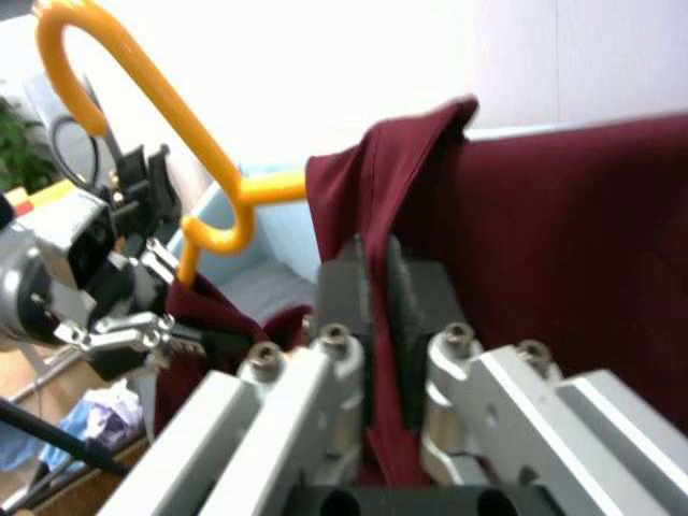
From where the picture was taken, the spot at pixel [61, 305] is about 0.28 meters away.
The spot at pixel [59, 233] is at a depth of 0.24 meters.
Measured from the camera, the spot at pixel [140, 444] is 1.32 meters away.
